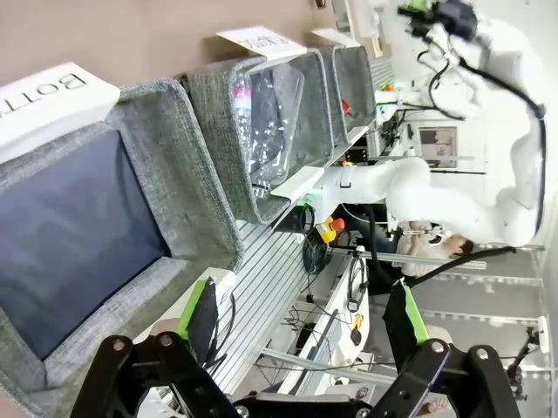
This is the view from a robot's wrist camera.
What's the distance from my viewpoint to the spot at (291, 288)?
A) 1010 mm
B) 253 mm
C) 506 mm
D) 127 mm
A)
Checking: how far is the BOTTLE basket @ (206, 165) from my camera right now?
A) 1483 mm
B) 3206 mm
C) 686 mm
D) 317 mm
D)
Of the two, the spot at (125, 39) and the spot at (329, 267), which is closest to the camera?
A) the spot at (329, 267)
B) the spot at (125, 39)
B)
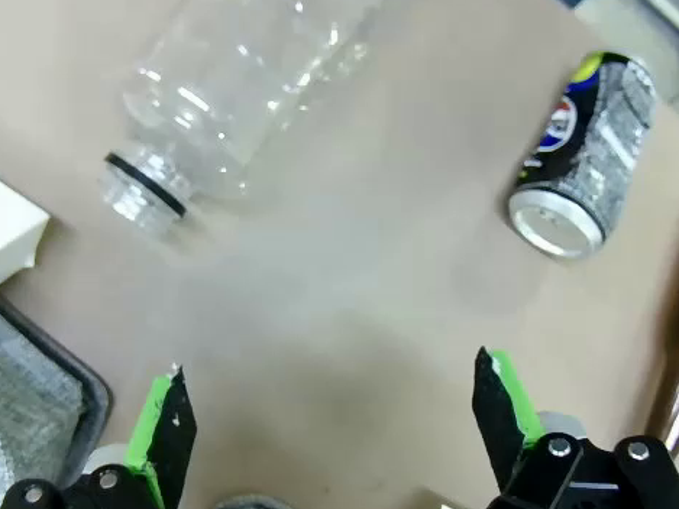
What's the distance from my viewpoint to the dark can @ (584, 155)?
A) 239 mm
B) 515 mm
A)
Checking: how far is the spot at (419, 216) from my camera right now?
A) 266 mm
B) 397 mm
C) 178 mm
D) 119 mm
A)
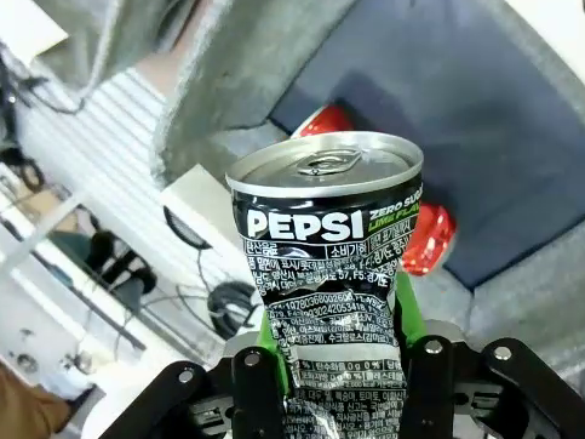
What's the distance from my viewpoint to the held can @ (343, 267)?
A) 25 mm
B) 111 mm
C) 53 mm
B)
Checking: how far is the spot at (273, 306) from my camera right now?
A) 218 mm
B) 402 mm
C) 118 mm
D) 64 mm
C)
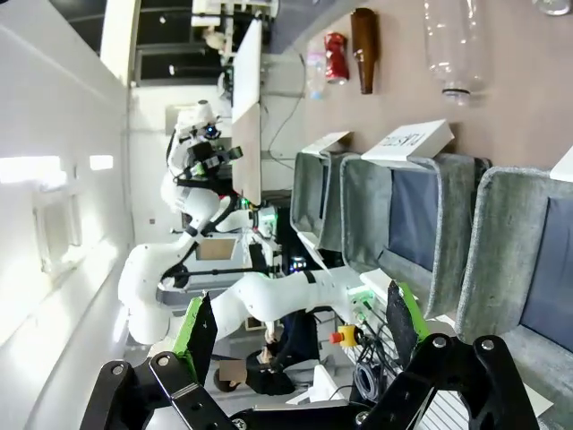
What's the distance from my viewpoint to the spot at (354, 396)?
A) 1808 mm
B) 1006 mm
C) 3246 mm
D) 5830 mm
B)
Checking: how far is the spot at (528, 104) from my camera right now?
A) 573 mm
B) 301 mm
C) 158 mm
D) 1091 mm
B)
